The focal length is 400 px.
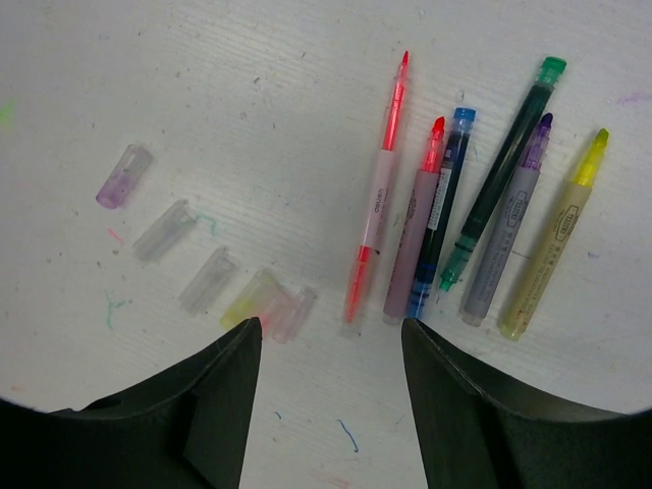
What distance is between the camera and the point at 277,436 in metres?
0.250

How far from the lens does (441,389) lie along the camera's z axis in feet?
0.304

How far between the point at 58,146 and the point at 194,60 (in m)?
0.100

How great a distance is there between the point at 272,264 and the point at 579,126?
0.540 ft

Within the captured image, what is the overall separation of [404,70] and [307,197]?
7.7cm

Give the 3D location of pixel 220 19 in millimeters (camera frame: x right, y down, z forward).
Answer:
(-57, -116, 199)

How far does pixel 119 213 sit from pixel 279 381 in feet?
0.451

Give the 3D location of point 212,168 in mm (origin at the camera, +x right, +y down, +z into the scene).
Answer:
(-66, -45, 218)

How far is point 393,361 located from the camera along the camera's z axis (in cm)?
22.3

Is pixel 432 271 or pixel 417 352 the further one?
pixel 432 271

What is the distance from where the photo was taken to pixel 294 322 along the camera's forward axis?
22.9cm

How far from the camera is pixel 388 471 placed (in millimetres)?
240

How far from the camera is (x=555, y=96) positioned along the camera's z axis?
179mm

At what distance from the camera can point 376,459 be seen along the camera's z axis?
0.788 ft

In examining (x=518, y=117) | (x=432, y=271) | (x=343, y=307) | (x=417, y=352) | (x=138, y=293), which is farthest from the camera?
(x=138, y=293)

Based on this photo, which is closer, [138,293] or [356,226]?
[356,226]

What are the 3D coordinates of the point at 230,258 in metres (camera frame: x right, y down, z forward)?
(-0.059, 0.004, 0.228)

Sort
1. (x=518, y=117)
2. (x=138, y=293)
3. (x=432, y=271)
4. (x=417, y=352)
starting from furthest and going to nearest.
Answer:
(x=138, y=293) → (x=432, y=271) → (x=518, y=117) → (x=417, y=352)

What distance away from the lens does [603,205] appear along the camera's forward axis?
0.607 feet

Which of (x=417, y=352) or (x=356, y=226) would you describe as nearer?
(x=417, y=352)

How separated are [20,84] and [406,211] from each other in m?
0.231

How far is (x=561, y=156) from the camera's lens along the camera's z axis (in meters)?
0.184

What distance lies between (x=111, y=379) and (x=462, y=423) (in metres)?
0.260
